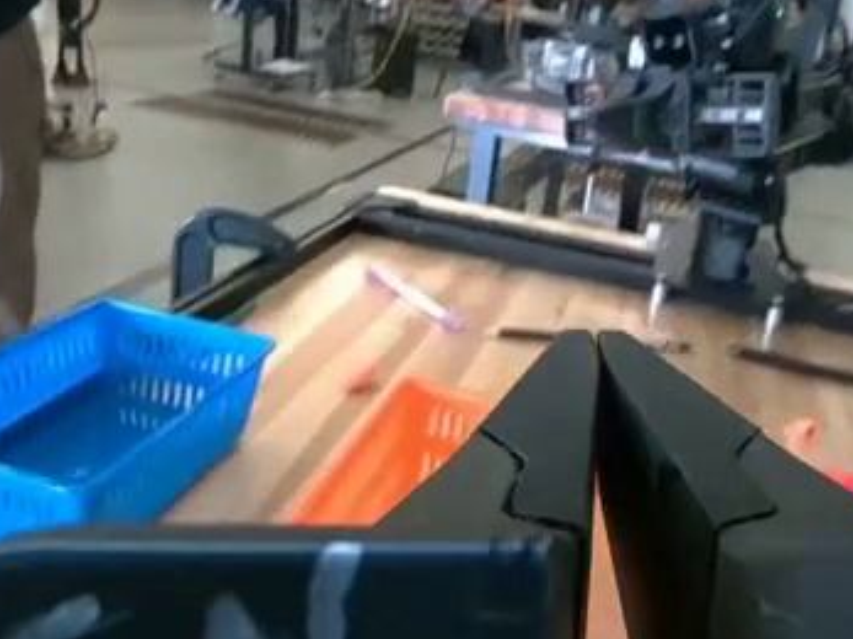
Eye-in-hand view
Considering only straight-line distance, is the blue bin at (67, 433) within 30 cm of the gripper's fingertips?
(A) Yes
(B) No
(B)
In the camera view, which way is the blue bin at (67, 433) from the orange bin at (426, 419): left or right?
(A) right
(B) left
(B)
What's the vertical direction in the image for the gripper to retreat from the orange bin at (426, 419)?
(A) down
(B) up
(B)
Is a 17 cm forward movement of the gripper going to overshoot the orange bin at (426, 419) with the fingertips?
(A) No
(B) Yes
(A)
